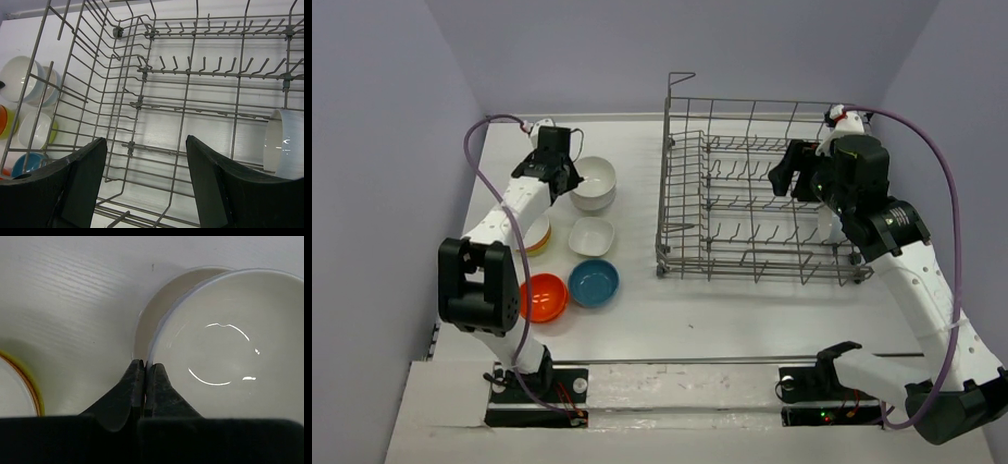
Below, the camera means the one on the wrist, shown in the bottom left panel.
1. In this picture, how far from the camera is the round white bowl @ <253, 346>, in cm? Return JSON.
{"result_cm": 19.3}
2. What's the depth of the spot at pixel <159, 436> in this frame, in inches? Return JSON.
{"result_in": 1.3}
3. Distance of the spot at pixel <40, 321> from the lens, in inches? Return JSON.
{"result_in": 9.9}
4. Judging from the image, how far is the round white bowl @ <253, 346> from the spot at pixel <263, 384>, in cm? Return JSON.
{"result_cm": 2.8}
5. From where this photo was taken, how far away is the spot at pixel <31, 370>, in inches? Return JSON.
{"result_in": 10.1}
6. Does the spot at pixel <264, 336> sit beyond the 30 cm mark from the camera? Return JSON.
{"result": false}
